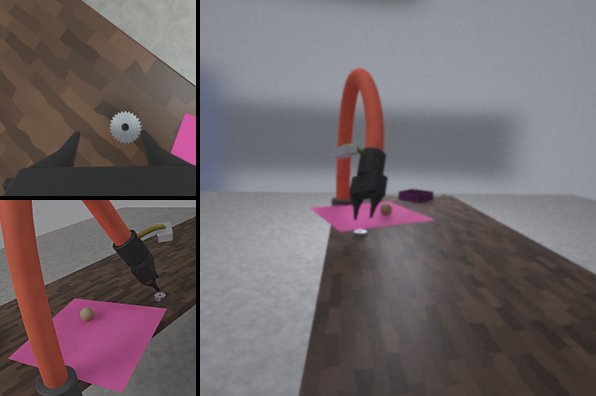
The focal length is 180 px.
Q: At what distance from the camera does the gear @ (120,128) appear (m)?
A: 0.198 m
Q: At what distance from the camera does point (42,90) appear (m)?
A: 0.250 m
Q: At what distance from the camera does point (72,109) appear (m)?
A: 0.234 m
